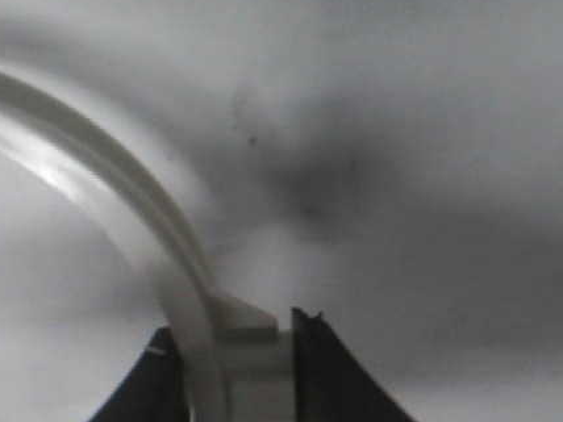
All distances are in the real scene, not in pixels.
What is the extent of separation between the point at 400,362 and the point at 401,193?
4.2 cm

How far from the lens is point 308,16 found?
0.402ft

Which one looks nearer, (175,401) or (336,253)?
(175,401)

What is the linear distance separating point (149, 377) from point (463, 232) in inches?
3.07

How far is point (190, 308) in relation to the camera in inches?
3.91

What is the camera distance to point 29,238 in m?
0.139

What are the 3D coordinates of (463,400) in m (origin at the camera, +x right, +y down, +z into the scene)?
(0.043, 0.045, 0.159)

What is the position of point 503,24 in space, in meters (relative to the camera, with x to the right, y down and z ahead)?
(0.041, -0.035, 0.125)

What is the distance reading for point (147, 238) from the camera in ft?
0.311

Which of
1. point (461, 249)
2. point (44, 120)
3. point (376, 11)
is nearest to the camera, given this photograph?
point (44, 120)

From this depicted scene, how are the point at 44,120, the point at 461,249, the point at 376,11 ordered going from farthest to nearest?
the point at 461,249, the point at 376,11, the point at 44,120

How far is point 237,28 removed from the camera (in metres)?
0.123

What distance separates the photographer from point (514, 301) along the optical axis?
0.148 m

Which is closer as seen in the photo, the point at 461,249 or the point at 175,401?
the point at 175,401

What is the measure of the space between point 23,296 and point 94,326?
1.7 centimetres

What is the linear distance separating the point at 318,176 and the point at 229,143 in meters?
0.020

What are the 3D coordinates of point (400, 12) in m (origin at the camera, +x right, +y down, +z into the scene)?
(0.022, -0.037, 0.123)

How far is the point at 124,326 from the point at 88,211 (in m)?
0.061

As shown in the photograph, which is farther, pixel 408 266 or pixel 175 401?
pixel 408 266

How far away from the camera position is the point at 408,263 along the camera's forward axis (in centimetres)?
14.4

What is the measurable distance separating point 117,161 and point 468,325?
0.298 feet

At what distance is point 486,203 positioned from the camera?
0.456ft

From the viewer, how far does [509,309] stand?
0.490 feet
